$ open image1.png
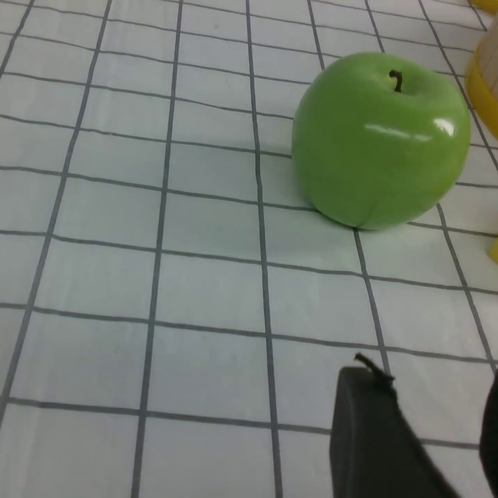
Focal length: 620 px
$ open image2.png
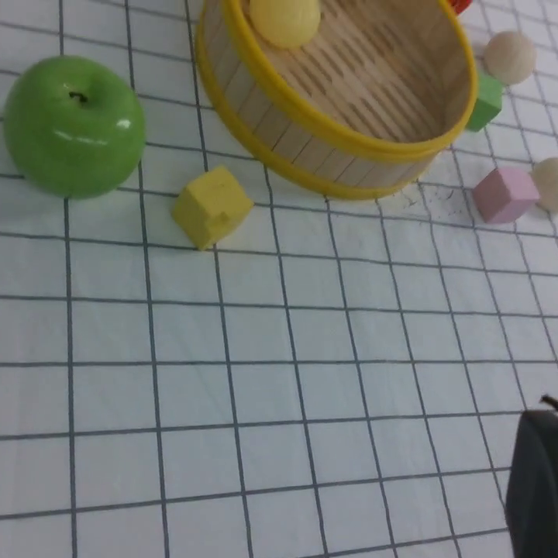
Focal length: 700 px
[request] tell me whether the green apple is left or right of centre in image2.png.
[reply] left
